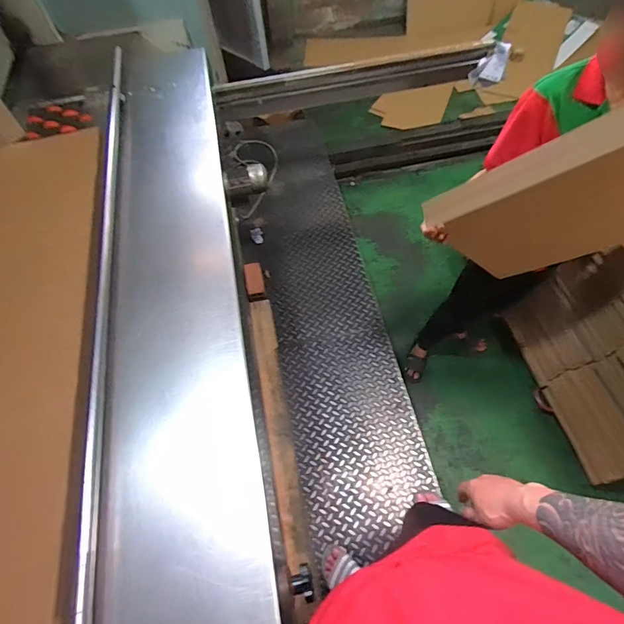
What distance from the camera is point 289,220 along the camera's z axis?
1977 mm

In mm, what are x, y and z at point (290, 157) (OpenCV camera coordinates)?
(-119, -849, 2185)

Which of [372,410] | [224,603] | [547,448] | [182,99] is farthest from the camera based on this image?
[547,448]

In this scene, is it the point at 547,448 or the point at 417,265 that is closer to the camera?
the point at 547,448

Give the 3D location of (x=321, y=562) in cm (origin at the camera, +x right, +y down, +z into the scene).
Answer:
(3.1, 80.0, 126.7)

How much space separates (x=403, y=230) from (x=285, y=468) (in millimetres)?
1647

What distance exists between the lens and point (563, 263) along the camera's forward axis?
1456 millimetres

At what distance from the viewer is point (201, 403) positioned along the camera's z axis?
0.803 m

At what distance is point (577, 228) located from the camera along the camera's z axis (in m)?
1.365

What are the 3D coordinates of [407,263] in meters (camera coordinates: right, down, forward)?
(0.545, -0.275, 2.272)

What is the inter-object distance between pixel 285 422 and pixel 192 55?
137.4 cm

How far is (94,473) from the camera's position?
0.740 m

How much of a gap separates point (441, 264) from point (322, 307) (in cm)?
87.0

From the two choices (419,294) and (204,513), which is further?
(419,294)

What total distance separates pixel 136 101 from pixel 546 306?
180.5cm

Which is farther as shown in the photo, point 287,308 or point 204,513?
point 287,308

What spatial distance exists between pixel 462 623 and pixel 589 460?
1.644 m

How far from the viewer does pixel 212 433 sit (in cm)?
78.2

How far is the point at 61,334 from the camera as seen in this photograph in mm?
1477

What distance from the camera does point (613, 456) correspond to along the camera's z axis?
147.7 centimetres

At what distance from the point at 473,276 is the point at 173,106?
1.492 m

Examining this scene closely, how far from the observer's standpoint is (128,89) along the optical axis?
1.369m

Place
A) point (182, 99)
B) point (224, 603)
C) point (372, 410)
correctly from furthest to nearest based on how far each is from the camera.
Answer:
point (372, 410) → point (182, 99) → point (224, 603)
